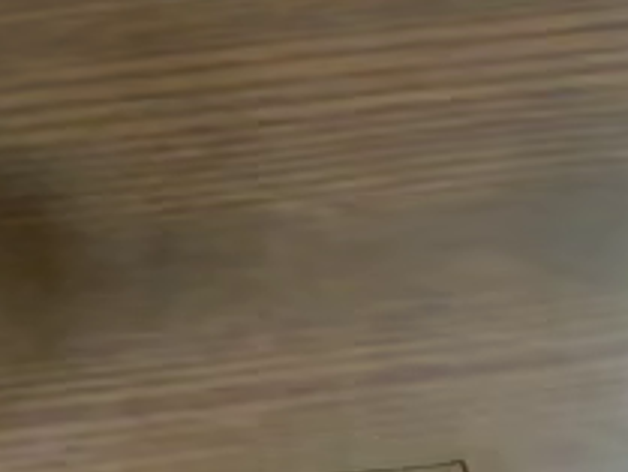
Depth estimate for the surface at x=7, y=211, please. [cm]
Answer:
15.1
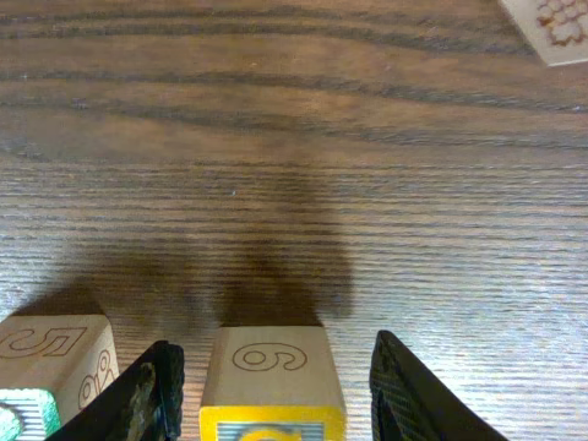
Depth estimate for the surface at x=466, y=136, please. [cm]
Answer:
9.8
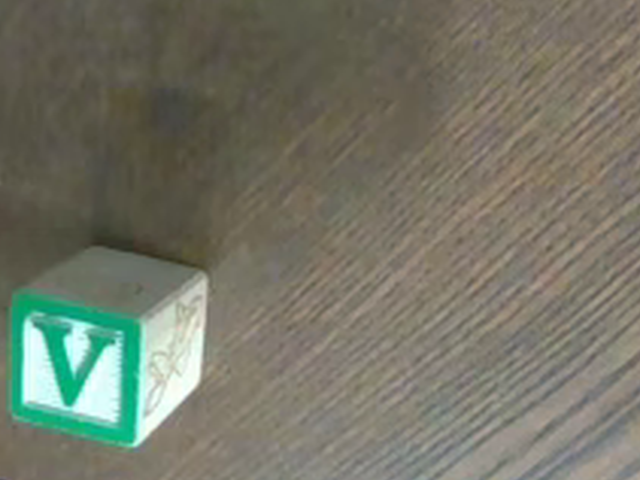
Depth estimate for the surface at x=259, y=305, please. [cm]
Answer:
23.1
